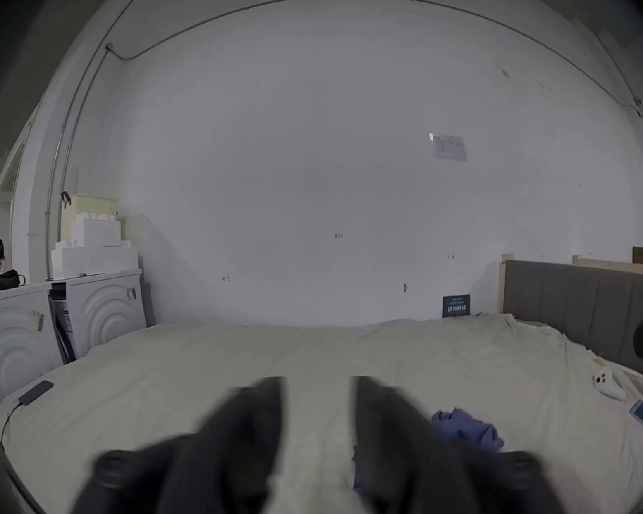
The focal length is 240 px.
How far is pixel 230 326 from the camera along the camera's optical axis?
1.163 metres

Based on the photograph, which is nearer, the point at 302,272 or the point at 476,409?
the point at 476,409

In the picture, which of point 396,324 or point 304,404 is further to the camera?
point 396,324

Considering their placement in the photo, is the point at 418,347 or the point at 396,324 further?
the point at 396,324

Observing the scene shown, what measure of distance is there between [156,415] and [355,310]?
3.323ft

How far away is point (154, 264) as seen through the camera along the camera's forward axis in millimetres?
1314

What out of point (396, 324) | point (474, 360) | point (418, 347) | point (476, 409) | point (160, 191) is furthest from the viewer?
point (160, 191)

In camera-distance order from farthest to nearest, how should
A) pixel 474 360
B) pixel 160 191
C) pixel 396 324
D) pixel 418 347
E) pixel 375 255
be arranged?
1. pixel 160 191
2. pixel 375 255
3. pixel 396 324
4. pixel 418 347
5. pixel 474 360

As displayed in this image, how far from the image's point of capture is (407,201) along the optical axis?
3.860ft

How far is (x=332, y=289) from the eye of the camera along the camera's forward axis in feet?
3.982

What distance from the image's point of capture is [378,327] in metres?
1.078

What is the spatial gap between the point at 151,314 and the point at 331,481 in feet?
5.286

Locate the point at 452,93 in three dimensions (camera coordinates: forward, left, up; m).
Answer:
(1.125, -0.838, 1.070)

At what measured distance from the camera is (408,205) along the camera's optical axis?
1.177m

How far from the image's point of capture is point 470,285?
1147mm

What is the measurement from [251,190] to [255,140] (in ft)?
1.033

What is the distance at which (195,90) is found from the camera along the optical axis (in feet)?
4.197

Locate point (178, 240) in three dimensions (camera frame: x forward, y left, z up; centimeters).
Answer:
(129.3, 89.6, 11.8)

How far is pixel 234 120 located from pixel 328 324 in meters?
1.348

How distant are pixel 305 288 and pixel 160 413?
912mm

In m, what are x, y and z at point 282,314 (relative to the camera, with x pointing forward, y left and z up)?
(1.238, 0.212, -0.313)

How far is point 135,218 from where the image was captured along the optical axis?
132.9 centimetres

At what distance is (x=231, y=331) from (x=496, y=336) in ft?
4.002
